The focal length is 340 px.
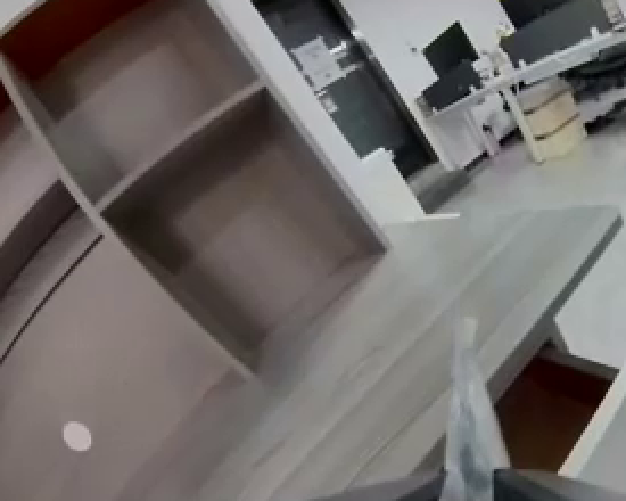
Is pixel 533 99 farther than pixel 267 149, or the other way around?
pixel 533 99

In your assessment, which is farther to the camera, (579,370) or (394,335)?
(394,335)

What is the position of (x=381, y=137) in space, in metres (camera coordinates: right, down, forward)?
(0.622, -1.140, 3.427)

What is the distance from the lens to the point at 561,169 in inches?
78.46

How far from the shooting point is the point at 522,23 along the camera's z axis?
181.3 centimetres

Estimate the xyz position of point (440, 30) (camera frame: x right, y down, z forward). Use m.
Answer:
(1.164, -2.461, 3.367)

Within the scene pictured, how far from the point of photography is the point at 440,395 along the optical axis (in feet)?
0.583

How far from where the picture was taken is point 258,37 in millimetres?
570

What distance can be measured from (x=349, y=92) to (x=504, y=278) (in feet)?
11.482

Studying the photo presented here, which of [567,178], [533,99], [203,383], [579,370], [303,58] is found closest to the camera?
[579,370]

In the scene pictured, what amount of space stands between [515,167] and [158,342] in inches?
117.55

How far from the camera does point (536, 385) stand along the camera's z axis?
0.784ft

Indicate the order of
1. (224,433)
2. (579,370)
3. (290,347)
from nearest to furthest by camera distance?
(579,370)
(224,433)
(290,347)

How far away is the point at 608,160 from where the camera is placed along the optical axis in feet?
5.354

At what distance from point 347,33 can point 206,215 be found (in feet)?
11.430

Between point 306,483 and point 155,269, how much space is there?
0.352 metres

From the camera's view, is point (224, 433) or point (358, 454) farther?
point (224, 433)

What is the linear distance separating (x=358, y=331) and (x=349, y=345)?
17 millimetres

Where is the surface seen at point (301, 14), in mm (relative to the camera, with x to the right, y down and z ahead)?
(-268, -2259, 3247)

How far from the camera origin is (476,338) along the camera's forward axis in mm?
194

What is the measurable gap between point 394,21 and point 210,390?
12.722 feet

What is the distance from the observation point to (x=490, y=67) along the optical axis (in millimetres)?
2369

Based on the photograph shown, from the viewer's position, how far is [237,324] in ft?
1.867
